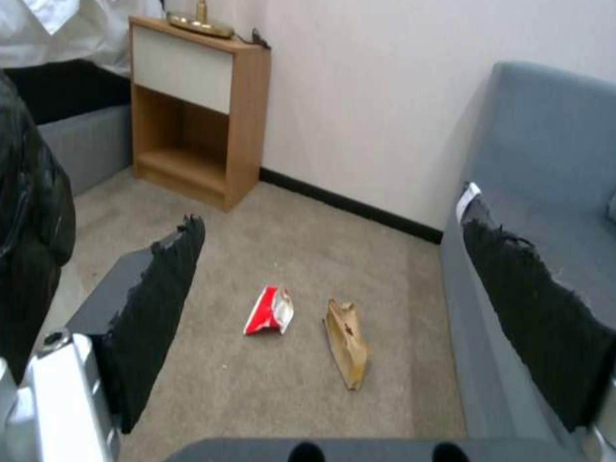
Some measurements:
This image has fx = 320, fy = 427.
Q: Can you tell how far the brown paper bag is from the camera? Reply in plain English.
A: That's 0.76m.
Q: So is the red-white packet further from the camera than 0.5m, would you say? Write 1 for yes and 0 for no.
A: 1
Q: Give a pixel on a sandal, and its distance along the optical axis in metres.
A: I can't tell, because I don't see any sandal.
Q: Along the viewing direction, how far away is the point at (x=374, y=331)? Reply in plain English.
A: The depth is 0.89m.
